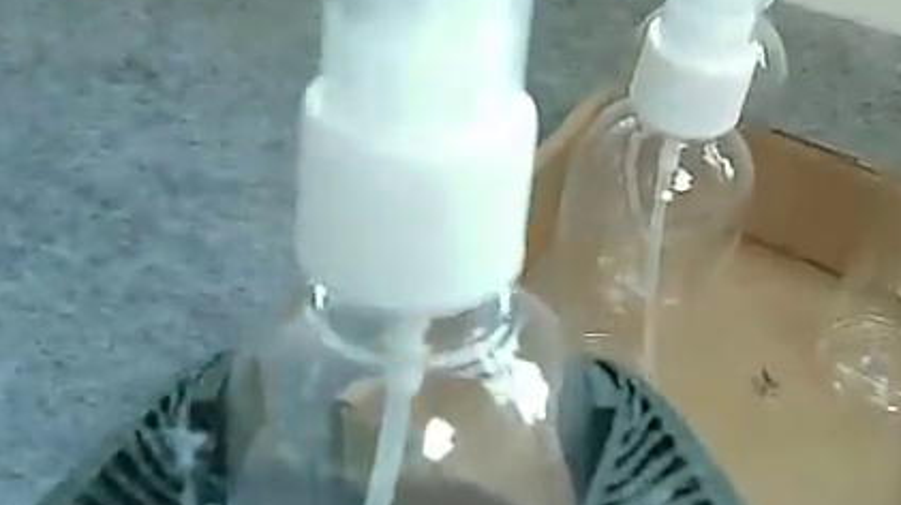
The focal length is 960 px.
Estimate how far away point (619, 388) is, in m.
0.113
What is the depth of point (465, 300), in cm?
9.6
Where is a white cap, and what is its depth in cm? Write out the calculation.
Position in the image: (696, 63)
Opposite edges: (664, 7), (752, 37)
Size in the image = √((752 − 664)² + (37 − 7)²) = 93 px
Physical size ≈ 1.7 cm
Distance = focal length × physical size ÷ size in the image = 960 × 1.7 ÷ 93 = 17.5 cm
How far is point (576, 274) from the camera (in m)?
0.302
